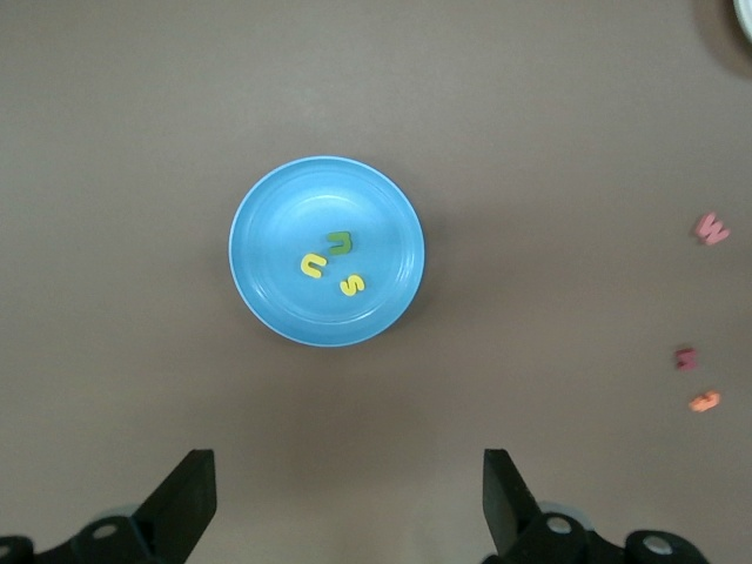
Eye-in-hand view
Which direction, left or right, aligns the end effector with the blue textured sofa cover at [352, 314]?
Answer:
I can't tell, because I don't see any blue textured sofa cover.
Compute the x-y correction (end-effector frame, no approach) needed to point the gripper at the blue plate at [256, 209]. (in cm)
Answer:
11.4 cm left and 11.4 cm up.
